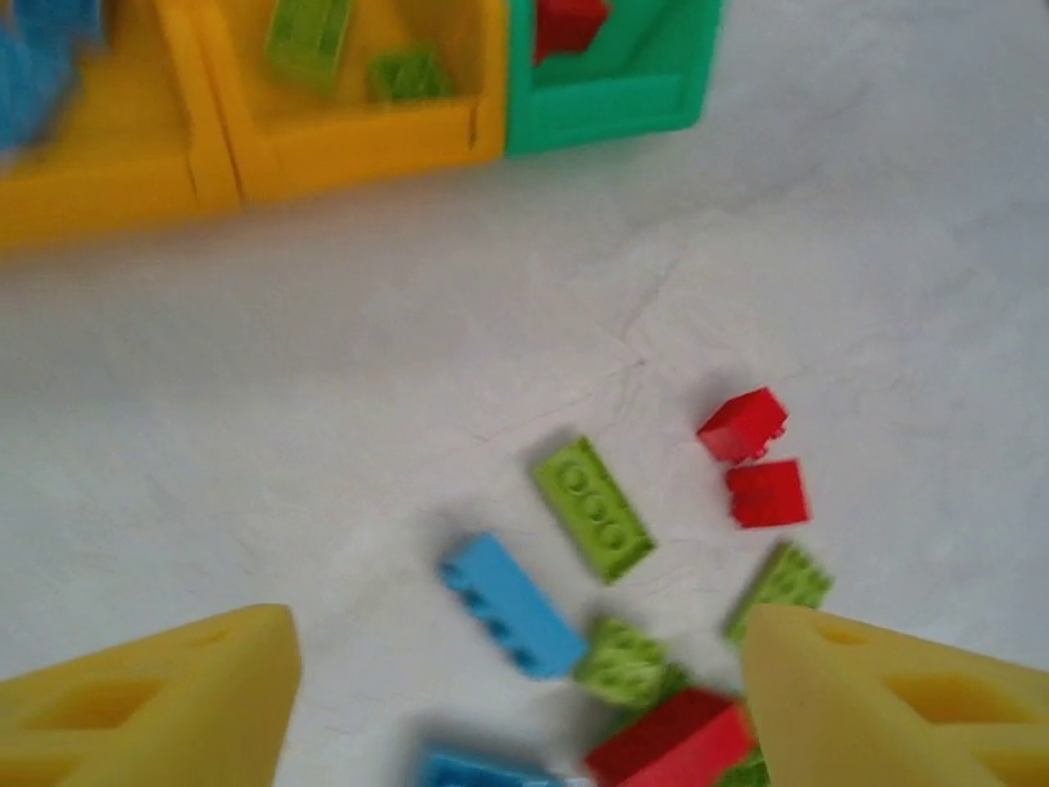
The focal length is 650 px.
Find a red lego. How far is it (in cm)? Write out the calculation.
Location: (748, 422)
Opposite edges: (715, 458), (774, 399)
Span in the image = √((774 − 715)² + (458 − 399)²) = 83 px
Real span ≈ 4.2 cm
Distance = focal length × real span ÷ span in the image = 650 × 4.2 ÷ 83 = 32.9 cm
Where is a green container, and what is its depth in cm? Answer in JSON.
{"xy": [640, 82], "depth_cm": 32.2}
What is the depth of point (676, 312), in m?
0.353
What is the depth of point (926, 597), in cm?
36.1
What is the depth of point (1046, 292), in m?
0.459
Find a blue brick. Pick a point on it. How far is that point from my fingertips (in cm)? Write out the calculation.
Where the fingertips would meet: at (520, 639), depth ≈ 9.3 cm
Blue brick: at (504, 599), depth ≈ 25.6 cm
Ahead = object depth − fingertip depth = 25.6 − 9.3 = 16.3 cm
Right of the fingertips ≈ -0.5 cm
Down from the fingertips ≈ 4.6 cm
Total distance = √(ahead² + right² + down²) = √(16.3² + (-0.5)² + 4.6²) = 16.9 cm
